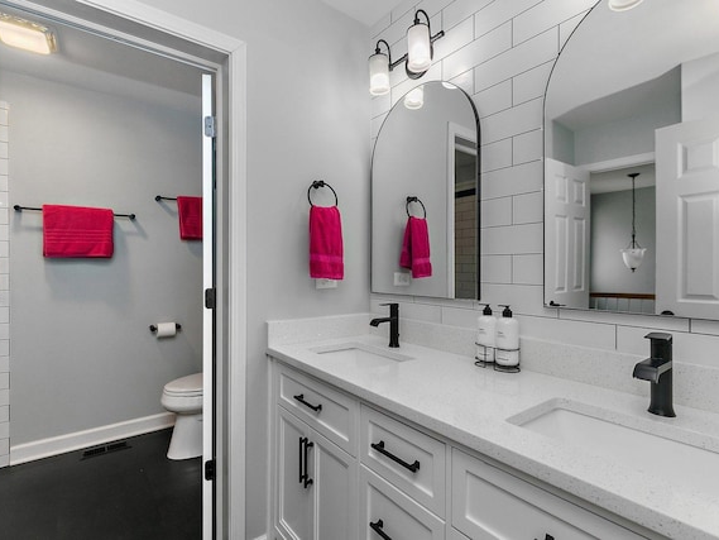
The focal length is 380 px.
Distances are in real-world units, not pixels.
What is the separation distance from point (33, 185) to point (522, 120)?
9.08 ft

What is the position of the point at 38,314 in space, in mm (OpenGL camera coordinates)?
(-2017, -277, -2320)

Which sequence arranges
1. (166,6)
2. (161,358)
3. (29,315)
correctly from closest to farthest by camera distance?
(166,6), (29,315), (161,358)

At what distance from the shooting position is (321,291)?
1809mm

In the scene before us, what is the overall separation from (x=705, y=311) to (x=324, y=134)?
5.00ft

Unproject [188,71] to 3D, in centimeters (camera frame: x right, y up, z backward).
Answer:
(-105, 121, -229)

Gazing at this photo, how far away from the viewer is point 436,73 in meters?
1.69

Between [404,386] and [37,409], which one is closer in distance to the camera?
[404,386]

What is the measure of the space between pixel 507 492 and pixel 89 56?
280cm

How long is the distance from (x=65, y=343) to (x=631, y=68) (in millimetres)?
3176

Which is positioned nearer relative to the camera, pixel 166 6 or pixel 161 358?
pixel 166 6

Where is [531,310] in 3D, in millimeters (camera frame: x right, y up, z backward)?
(599, -141, -1345)

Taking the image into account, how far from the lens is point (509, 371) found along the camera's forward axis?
51.1 inches

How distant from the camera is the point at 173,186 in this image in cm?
282

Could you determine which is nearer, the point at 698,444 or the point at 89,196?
the point at 698,444

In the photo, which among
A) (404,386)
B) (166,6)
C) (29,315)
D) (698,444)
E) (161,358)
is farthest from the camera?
(161,358)

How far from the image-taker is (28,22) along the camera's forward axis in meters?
1.78

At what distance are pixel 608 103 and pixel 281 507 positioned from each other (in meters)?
1.87

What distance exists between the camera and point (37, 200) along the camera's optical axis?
2312 millimetres

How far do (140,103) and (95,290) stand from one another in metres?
1.36

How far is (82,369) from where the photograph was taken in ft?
8.14

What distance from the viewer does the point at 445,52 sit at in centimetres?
165

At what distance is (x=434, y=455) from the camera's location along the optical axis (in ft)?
3.01
